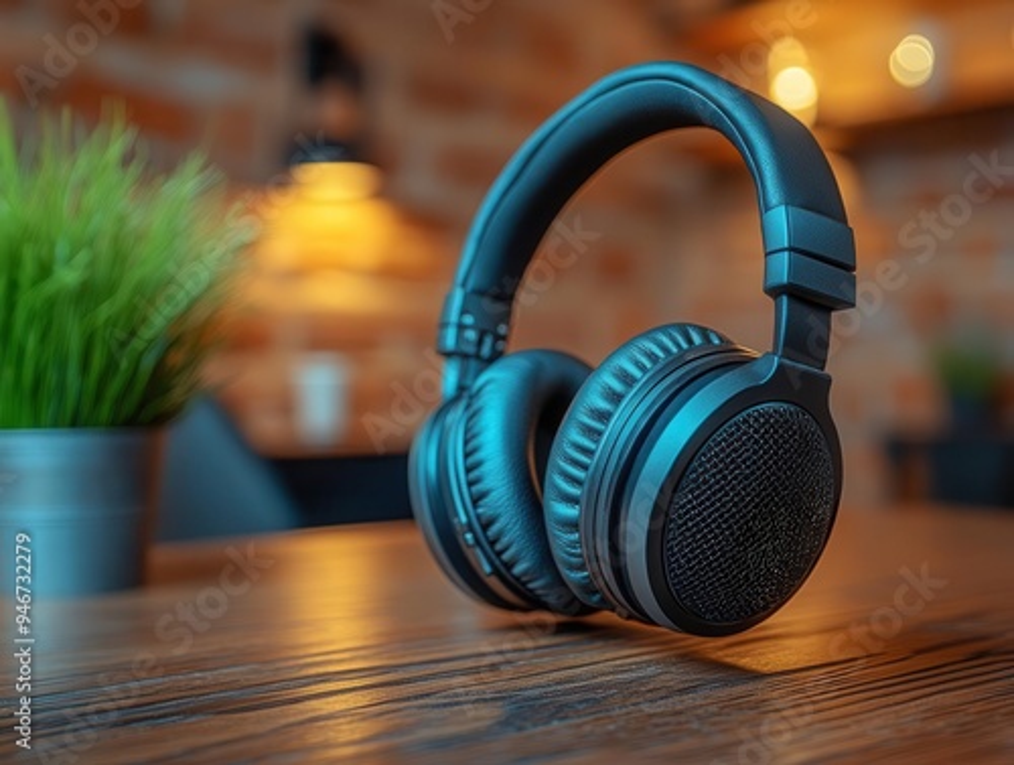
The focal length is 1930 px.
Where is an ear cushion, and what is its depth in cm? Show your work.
Location: (591, 437)
Edge pixels: (556, 567), (652, 329)
Apparent size = sqrt((652 - 556)^2 + (567 - 329)^2) = 257 px
Actual size ≈ 8.2 cm
Depth = focal length * actual size / apparent size = 1930 * 8.2 / 257 = 61.6 cm
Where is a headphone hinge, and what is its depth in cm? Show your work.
Location: (471, 335)
Edge pixels: (451, 394), (483, 295)
Apparent size = sqrt((483 - 451)^2 + (394 - 295)^2) = 104 px
Actual size ≈ 4.0 cm
Depth = focal length * actual size / apparent size = 1930 * 4.0 / 104 = 74.2 cm
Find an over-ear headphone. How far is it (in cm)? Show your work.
Location: (658, 412)
Edge pixels: (589, 611), (714, 76)
Apparent size = sqrt((714 - 589)^2 + (611 - 76)^2) = 549 px
Actual size ≈ 17.6 cm
Depth = focal length * actual size / apparent size = 1930 * 17.6 / 549 = 61.9 cm
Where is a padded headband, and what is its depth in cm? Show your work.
Location: (613, 132)
Edge pixels: (471, 230), (836, 185)
Apparent size = sqrt((836 - 471)^2 + (230 - 185)^2) = 368 px
Actual size ≈ 12.6 cm
Depth = focal length * actual size / apparent size = 1930 * 12.6 / 368 = 66.1 cm
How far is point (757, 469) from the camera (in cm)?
59.9
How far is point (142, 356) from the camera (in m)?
0.816
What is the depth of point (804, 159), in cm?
61.6
